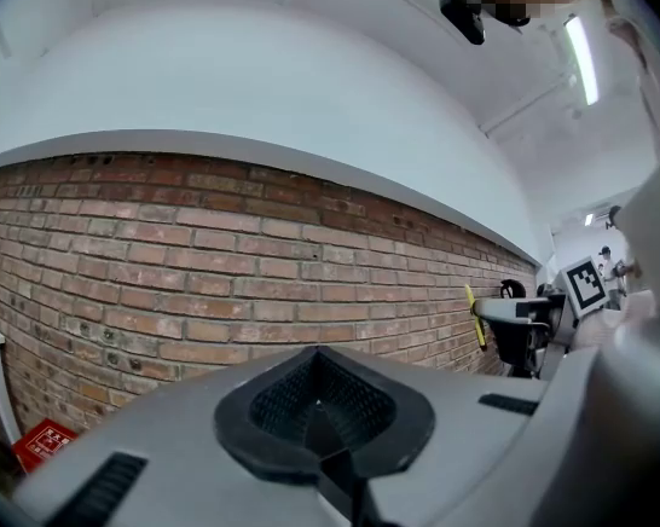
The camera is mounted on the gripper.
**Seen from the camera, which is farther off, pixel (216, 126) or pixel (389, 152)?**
Pixel (389, 152) lies farther out.

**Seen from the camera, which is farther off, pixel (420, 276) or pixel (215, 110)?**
Pixel (420, 276) lies farther out.

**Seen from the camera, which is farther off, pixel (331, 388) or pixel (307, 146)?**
Pixel (307, 146) lies farther out.

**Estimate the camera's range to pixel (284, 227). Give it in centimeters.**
That's 51.1 centimeters.

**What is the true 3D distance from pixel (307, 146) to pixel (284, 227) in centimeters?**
I'd say 23.5 centimeters.

